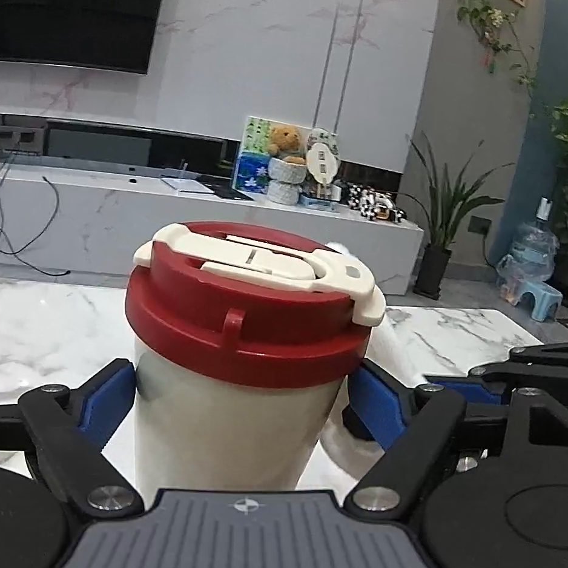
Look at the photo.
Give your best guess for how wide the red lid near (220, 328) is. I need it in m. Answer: 0.024
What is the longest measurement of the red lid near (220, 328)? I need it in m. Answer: 0.065
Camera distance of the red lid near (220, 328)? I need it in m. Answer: 0.106
